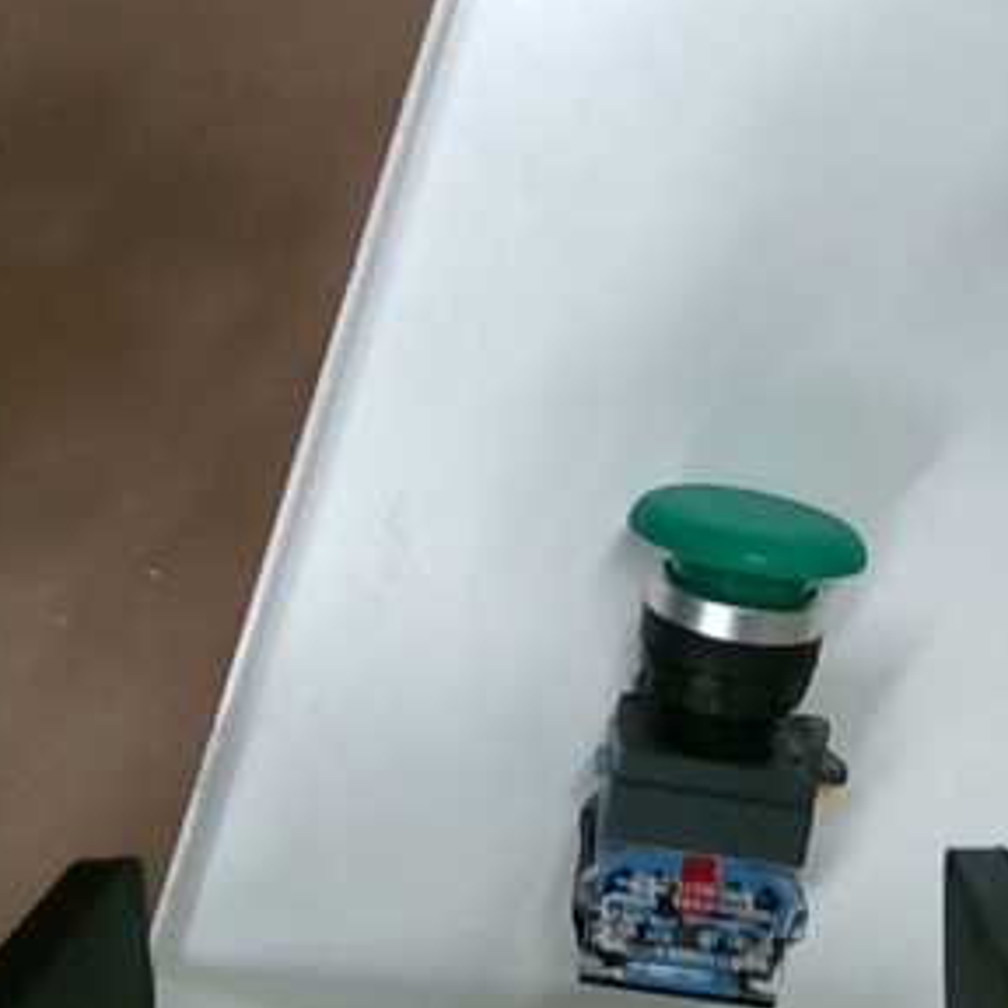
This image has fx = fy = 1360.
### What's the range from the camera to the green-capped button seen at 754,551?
20.9 cm

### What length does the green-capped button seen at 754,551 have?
3.6 cm

